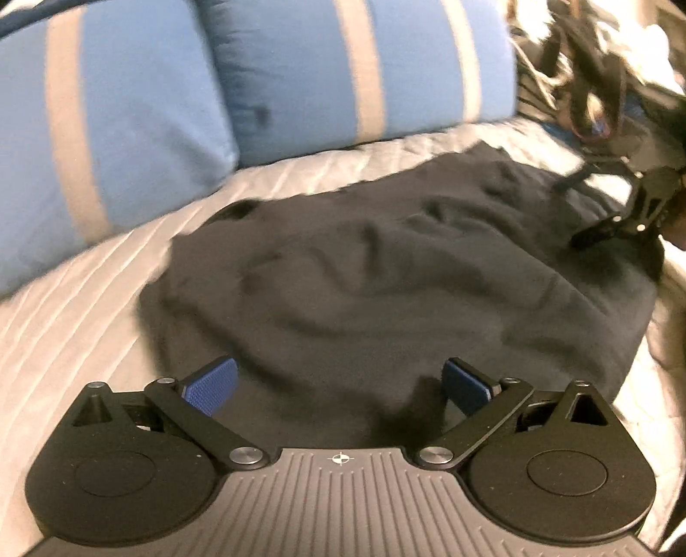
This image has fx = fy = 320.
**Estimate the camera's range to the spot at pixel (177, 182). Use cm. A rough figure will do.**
33 centimeters.

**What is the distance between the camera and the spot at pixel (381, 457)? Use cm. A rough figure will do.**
6 centimeters.

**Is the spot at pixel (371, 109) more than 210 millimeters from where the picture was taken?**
Yes.

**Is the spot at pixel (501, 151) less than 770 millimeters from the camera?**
Yes.

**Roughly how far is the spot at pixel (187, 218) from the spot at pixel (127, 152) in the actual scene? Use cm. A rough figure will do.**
11 centimeters.

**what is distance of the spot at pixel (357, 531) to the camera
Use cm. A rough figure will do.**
4 centimeters.

